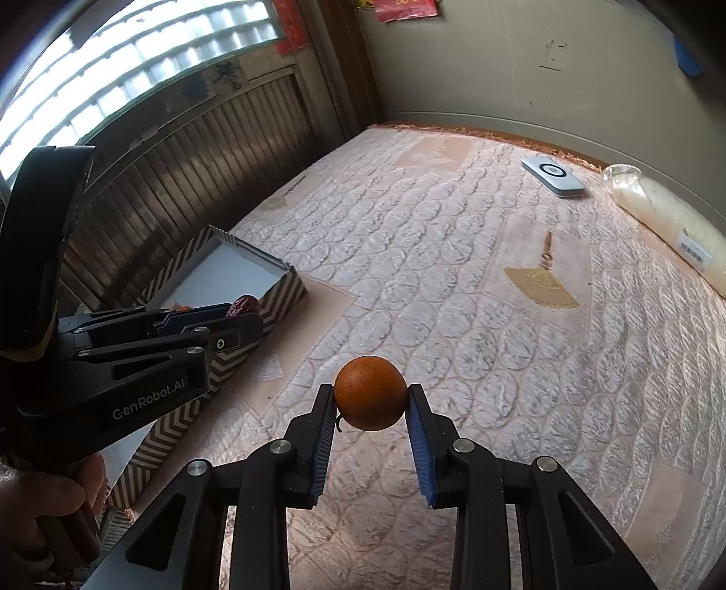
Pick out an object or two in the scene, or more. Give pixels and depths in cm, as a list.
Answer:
- small orange mandarin (371,393): 10.5 cm

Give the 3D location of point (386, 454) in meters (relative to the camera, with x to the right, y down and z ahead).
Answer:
(0.015, 0.088, 0.172)

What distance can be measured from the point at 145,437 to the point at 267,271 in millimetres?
220

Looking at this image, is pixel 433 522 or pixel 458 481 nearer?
pixel 458 481

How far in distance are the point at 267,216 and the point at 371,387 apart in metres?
0.37

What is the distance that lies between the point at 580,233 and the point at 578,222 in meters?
0.02

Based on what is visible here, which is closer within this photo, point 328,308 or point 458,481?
point 458,481

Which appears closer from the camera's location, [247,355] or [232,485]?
[232,485]

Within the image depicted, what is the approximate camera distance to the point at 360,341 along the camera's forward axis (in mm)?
225

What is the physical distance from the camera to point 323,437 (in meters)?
0.09

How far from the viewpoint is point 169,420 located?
192 mm

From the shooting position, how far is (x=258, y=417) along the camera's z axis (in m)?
0.21

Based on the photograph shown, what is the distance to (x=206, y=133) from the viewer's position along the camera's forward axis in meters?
0.37

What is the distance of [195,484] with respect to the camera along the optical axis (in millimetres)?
57

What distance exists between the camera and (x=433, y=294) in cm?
23.5

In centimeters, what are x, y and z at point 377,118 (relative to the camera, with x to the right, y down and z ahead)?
(3.6, -58.6, 64.6)

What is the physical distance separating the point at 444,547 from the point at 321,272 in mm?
263

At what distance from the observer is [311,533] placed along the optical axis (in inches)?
5.82
